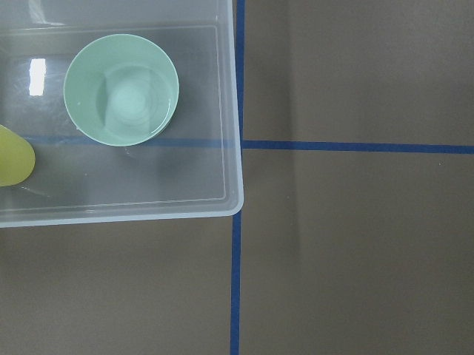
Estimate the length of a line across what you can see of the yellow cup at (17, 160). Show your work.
Actual size ≈ 5.2 cm
Endpoints: (17, 134), (17, 183)
Apparent size = 183 - 134 = 49 px
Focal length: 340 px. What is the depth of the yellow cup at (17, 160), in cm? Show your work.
Distance from the camera = focal length × actual size / apparent size = 340 × 5.2 / 49 = 36.1 cm
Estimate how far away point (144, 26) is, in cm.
41.2
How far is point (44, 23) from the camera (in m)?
0.405
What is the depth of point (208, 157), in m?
0.401
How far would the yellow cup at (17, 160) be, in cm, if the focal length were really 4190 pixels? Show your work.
Distance from the camera = focal length × actual size / apparent size = 4190 × 5.2 / 49 = 444.7 cm
